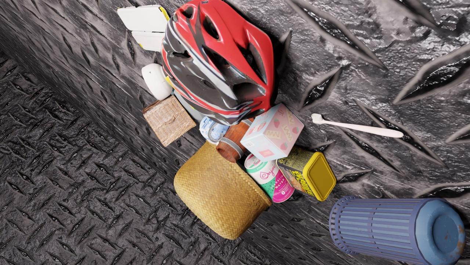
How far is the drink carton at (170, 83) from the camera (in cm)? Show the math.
Edge pixels: (166, 76), (193, 109)
Actual span ~ 11.5 cm
Span in pixels = sqrt((193 - 166)**2 + (109 - 76)**2) = 43 px
Focal length ~ 340 px
Distance = focal length * actual span / span in pixels = 340 * 11.5 / 43 = 90.9 cm
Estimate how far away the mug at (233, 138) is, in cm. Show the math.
Edge pixels: (252, 118), (228, 160)
Actual span ~ 12.9 cm
Span in pixels = sqrt((252 - 228)**2 + (160 - 118)**2) = 48 px
Distance = focal length * actual span / span in pixels = 340 * 12.9 / 48 = 91.4 cm
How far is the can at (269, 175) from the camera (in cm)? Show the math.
Edge pixels: (250, 153), (289, 198)
Actual span ~ 17.6 cm
Span in pixels = sqrt((289 - 250)**2 + (198 - 153)**2) = 60 px
Distance = focal length * actual span / span in pixels = 340 * 17.6 / 60 = 99.7 cm
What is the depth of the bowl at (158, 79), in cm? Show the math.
Edge pixels: (148, 64), (165, 98)
Actual span ~ 10.9 cm
Span in pixels = sqrt((165 - 148)**2 + (98 - 64)**2) = 38 px
Distance = focal length * actual span / span in pixels = 340 * 10.9 / 38 = 97.5 cm
